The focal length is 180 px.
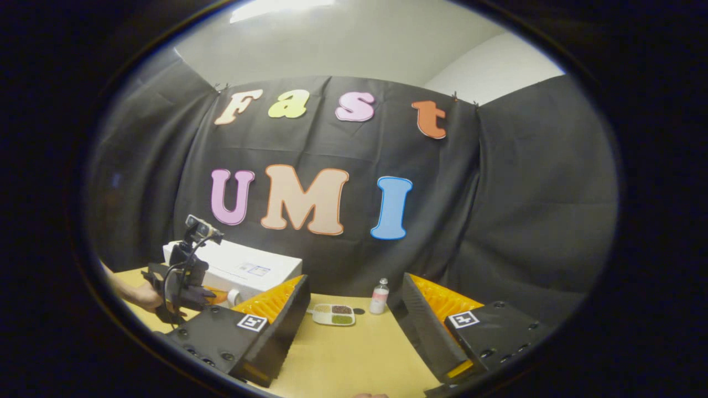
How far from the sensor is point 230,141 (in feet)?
2.38

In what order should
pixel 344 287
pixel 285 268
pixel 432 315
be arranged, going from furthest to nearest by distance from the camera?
pixel 344 287
pixel 285 268
pixel 432 315

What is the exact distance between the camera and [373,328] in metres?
0.47

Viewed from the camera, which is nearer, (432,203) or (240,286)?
(240,286)

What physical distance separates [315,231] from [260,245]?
272mm

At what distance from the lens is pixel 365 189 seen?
75.2 cm

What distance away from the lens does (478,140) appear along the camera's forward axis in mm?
721

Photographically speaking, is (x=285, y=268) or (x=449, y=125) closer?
(x=285, y=268)

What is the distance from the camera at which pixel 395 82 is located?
793mm

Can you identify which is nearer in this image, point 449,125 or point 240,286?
point 240,286

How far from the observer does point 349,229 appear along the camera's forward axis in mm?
745

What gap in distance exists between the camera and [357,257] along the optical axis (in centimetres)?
74.4

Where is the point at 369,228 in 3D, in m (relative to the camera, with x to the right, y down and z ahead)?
(0.067, 0.124, 0.753)

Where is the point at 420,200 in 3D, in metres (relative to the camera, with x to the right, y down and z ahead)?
(0.299, -0.012, 0.764)

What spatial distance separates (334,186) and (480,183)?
711 millimetres

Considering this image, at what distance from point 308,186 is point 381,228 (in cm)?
37.3

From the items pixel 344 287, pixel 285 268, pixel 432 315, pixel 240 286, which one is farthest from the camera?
pixel 344 287

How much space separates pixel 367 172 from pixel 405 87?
64.7cm

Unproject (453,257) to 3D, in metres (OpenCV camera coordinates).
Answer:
(0.509, 0.318, 0.770)

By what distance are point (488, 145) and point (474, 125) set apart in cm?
17.1

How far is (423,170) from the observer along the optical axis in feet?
2.48

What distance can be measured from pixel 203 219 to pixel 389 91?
4.116 feet

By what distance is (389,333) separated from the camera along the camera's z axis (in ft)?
1.45
